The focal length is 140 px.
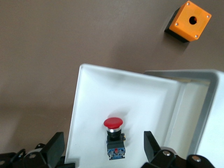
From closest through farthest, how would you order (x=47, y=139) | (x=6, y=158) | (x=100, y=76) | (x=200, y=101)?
(x=6, y=158) < (x=200, y=101) < (x=100, y=76) < (x=47, y=139)

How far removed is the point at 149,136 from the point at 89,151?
0.20 m

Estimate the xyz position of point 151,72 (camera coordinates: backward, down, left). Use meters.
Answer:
(-0.368, -0.031, -0.105)

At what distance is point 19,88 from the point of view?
0.42 m

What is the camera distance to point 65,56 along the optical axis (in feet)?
1.35

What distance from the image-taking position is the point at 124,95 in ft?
0.91

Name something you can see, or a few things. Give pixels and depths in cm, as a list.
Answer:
- drawer floor [94, 101]: 27.7 cm
- button [114, 135]: 25.9 cm

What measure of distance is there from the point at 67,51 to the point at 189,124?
36.4cm

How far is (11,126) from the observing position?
43.3 centimetres

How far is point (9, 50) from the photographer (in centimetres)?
40.1

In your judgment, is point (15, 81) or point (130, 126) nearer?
point (130, 126)

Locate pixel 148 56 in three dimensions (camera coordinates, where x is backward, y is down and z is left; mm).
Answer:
(-423, -88, -112)

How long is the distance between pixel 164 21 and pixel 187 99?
0.29m

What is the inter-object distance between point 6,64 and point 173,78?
464 millimetres

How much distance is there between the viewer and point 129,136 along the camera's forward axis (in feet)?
0.96

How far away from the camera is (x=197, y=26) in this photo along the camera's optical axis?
0.36m

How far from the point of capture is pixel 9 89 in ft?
1.37

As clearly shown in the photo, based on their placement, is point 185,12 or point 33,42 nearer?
point 185,12
